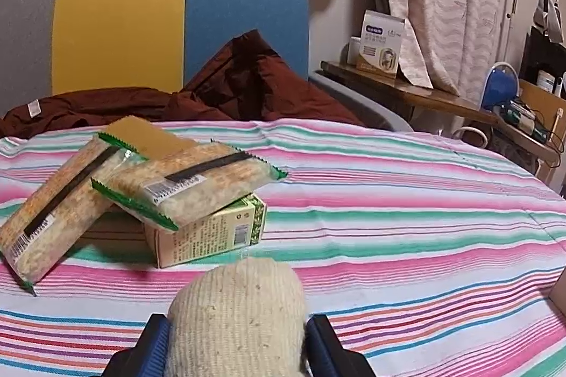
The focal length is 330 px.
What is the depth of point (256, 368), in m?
0.09
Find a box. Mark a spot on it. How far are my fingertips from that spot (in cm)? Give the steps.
Where the fingertips would meet: at (240, 324), depth ≈ 12.9 cm
Box: at (231, 228), depth ≈ 20.2 cm
Ahead = object depth − fingertip depth = 20.2 − 12.9 = 7.3 cm
Right of the fingertips ≈ -0.5 cm
Down from the fingertips ≈ -4.0 cm
Total distance = √(ahead² + right² + down²) = √(7.3² + (-0.5)² + (-4.0)²) = 8.3 cm
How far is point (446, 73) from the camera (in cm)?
99.9
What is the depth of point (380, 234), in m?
0.24
